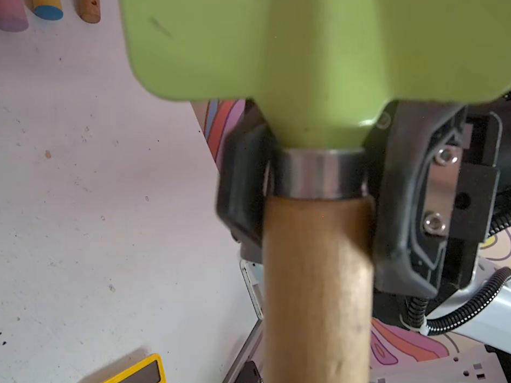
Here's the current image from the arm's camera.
How long is the metal collar please? Answer: 1.9 centimetres
For the log: distance between the wooden handle at x=316, y=305 and the metal collar at x=317, y=175? Answer: 2.3 centimetres
